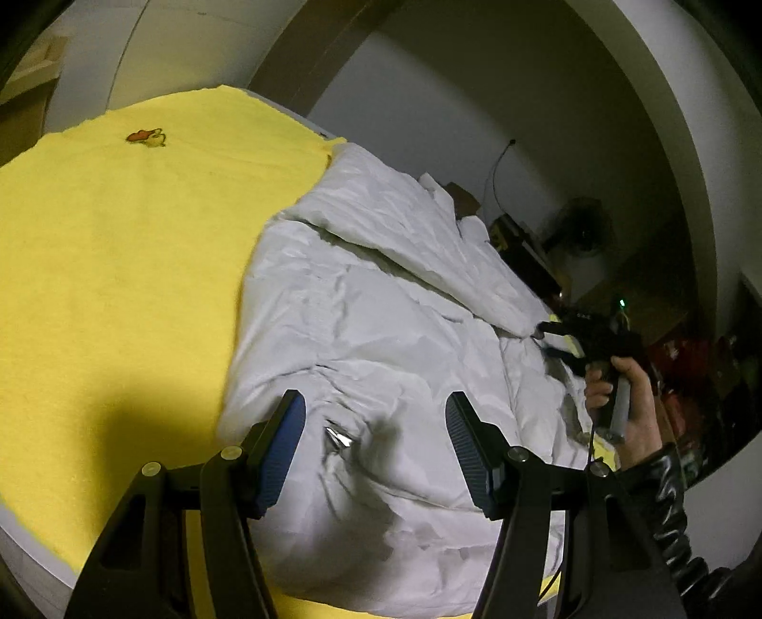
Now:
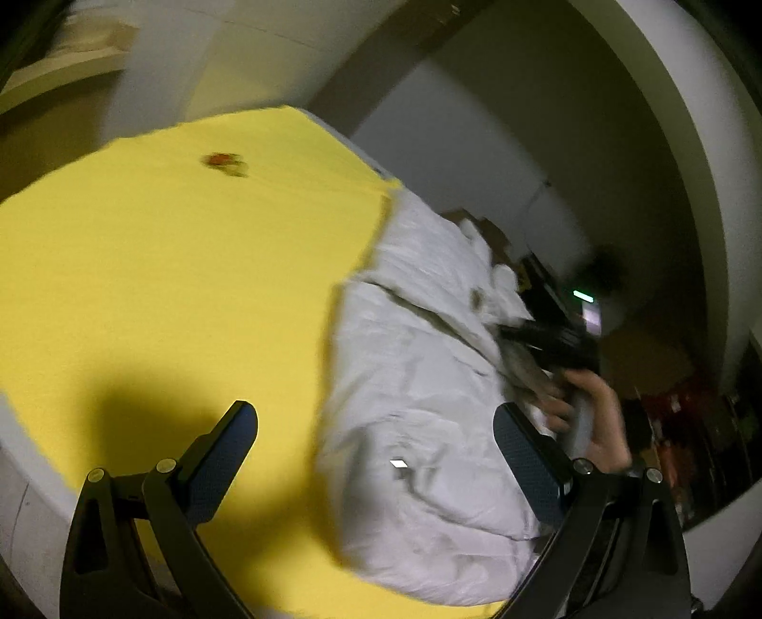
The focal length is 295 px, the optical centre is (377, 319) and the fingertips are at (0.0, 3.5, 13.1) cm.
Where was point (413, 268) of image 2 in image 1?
[350, 207]
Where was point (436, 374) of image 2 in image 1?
[383, 313]
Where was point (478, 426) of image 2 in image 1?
[450, 377]
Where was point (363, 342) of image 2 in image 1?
[279, 279]
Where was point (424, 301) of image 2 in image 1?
[363, 235]
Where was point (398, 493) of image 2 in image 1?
[334, 469]
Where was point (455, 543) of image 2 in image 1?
[439, 534]
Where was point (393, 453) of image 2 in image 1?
[318, 416]
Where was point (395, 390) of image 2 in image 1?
[323, 333]
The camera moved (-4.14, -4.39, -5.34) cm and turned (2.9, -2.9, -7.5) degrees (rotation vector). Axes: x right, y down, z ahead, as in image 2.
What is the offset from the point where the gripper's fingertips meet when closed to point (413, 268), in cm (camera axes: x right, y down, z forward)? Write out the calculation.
Same point in image 1: (350, 207)
Lens distortion: too large to triangulate
Depth: about 34.0 cm
Right of the camera = (x - centre x) * depth / focal length = (413 - 377) * 34.0 / 295 = 4.1 cm
Down from the camera = (y - centre y) * depth / focal length = (268 - 319) * 34.0 / 295 = -5.9 cm
Offset = (right, down, depth) - fingertips = (4.1, -5.9, 34.0) - (0.0, 3.5, 13.1) = (4.1, -9.4, 20.9) cm
Would closing now pinch that exact spot? no
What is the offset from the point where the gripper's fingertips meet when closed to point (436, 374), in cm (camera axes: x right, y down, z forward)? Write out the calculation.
Same point in image 1: (383, 313)
Lens distortion: small
Corrected for the turn = (383, 313) rotated by (-2.9, 2.9, 7.5) degrees = (398, 330)
Disparity in y = 330 - 374 = -44 px
Pixels from centre = 330 - 319 = 11 px
Depth = (focal length * move down - pixels from centre * move ahead) / disparity = (295 * (-4.39) - 11 * (-5.34)) / (-44) = (-1295.05 - (-58.74)) / (-44) = -1236.31 / (-44) = 28.1 cm
Right of the camera: about 5.8 cm
Down from the camera: about 5.4 cm
Offset = (right, down, depth) - fingertips = (5.8, 5.4, 28.1) - (0.0, 3.5, 13.1) = (5.8, 1.9, 15.0) cm
Would closing now pinch that exact spot? no
